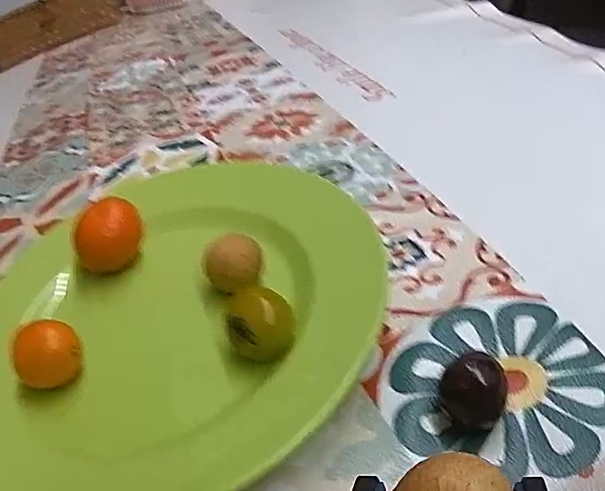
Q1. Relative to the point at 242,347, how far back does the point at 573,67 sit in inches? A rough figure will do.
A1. around 10 inches

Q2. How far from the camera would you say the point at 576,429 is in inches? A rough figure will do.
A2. around 7 inches

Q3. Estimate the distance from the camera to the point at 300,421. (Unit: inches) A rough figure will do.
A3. around 7 inches

